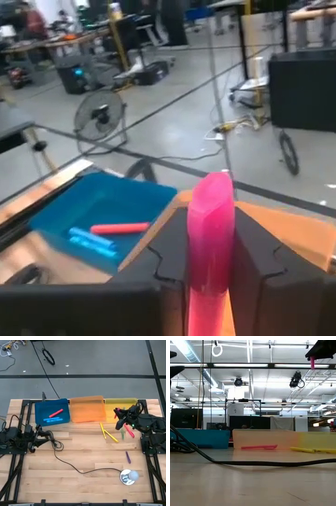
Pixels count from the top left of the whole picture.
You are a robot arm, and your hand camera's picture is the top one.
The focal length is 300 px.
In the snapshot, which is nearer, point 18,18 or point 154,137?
point 154,137

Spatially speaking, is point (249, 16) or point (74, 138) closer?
point (249, 16)

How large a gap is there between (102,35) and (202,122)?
2.86 m

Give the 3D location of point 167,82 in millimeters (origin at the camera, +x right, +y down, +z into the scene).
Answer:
(-3, -1331, 4718)

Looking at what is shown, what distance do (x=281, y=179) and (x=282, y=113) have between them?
74.4cm

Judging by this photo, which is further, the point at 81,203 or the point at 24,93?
the point at 24,93

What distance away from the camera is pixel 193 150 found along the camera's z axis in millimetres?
2668

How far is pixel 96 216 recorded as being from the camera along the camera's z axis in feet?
2.22

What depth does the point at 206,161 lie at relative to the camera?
8.112 ft

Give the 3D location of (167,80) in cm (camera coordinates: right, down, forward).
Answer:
(-0.4, -137.5, 476.9)

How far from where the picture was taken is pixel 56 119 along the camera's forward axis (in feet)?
14.40

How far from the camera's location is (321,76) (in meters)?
2.12

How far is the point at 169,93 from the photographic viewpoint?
4209 millimetres

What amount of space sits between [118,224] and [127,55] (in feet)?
15.95

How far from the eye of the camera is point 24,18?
577.9cm

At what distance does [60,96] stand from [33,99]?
673 millimetres

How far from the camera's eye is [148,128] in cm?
335.5
